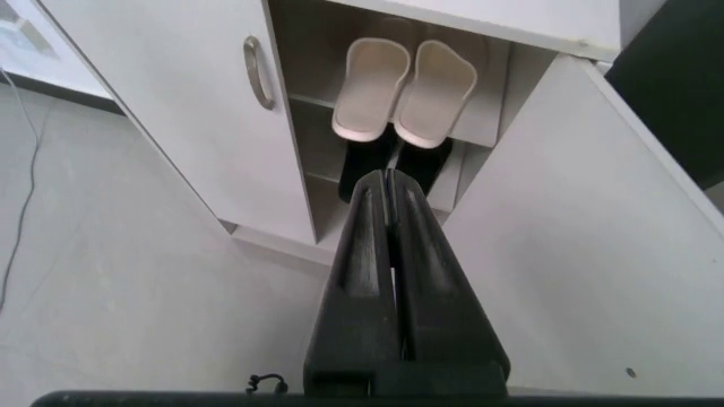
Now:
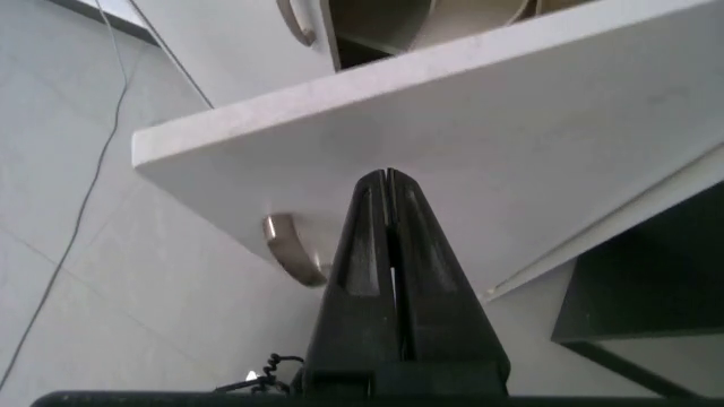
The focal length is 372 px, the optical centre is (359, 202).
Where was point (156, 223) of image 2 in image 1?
[99, 274]
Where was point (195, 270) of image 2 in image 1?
[150, 312]
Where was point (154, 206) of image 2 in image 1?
[94, 258]
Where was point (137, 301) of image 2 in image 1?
[91, 355]
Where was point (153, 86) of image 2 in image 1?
[71, 141]
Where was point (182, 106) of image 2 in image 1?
[108, 158]
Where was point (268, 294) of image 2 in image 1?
[228, 318]
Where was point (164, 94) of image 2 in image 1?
[86, 148]
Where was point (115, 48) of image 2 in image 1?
[18, 106]
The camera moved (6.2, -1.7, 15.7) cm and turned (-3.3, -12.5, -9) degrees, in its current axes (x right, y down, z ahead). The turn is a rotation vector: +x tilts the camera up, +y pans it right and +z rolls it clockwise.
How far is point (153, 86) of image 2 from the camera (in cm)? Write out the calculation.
Match in image 1: (71, 141)
Lens distortion: small
Corrected for the turn = (71, 141) rotated by (3.3, 12.5, 9) degrees = (193, 94)
Disparity in x = 193 - 153 = 40 px
Pixels from centre = 193 - 359 = -166 px
Depth = (focal length * move right - pixels from centre * move ahead) / disparity = (372 * 6.2 - (-166) * 15.7) / 40 = (2306.4 - (-2606.2)) / 40 = 4912.6 / 40 = 122.8 cm
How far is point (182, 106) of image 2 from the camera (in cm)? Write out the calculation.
Match in image 1: (108, 158)
Lens distortion: small
Corrected for the turn = (108, 158) rotated by (3.3, 12.5, 9) degrees = (220, 113)
Disparity in x = 220 - 182 = 38 px
Pixels from centre = 220 - 359 = -139 px
Depth = (focal length * move right - pixels from centre * move ahead) / disparity = (372 * 6.2 - (-139) * 15.7) / 38 = (2306.4 - (-2182.3)) / 38 = 4488.7 / 38 = 118.1 cm
